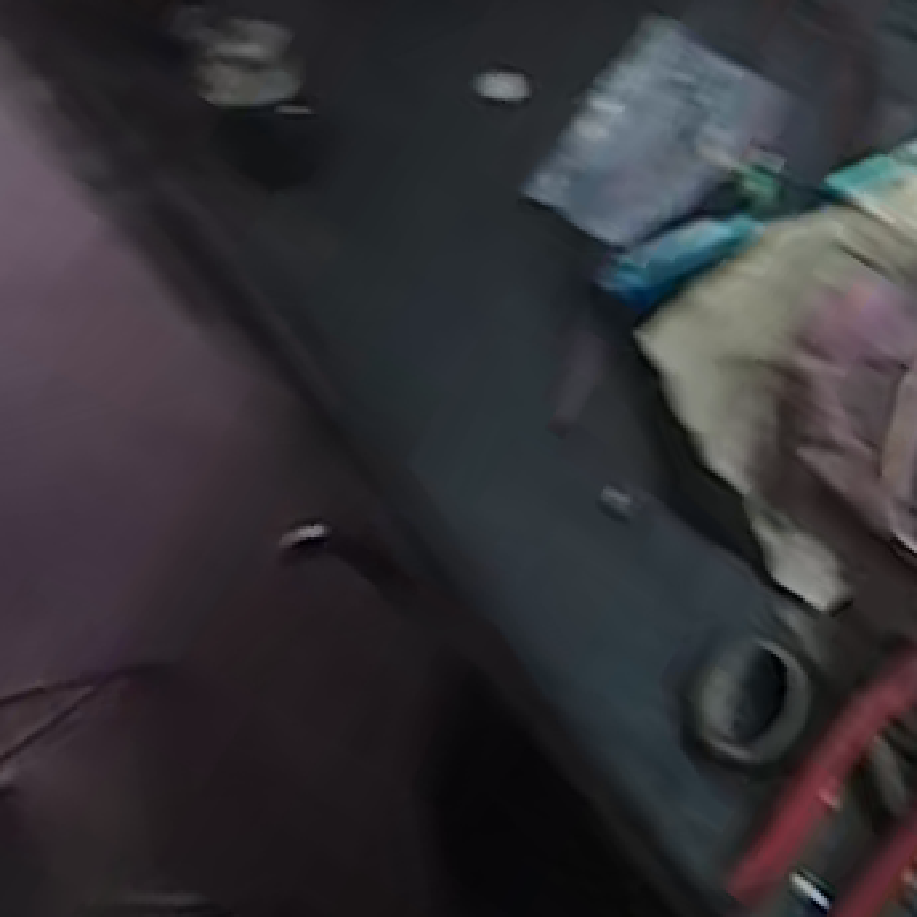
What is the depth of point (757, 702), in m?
0.611
